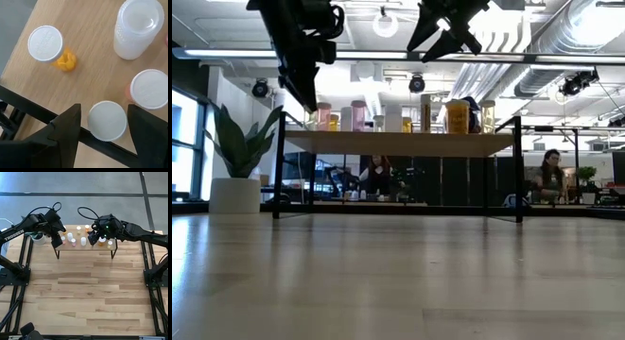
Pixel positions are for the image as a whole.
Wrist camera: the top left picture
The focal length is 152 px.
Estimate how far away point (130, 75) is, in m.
0.16
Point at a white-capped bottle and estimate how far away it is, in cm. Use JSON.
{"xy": [106, 120], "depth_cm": 9.8}
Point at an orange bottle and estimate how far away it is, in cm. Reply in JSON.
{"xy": [50, 45], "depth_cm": 11.0}
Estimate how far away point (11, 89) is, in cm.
17.5
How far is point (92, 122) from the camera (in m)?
0.10
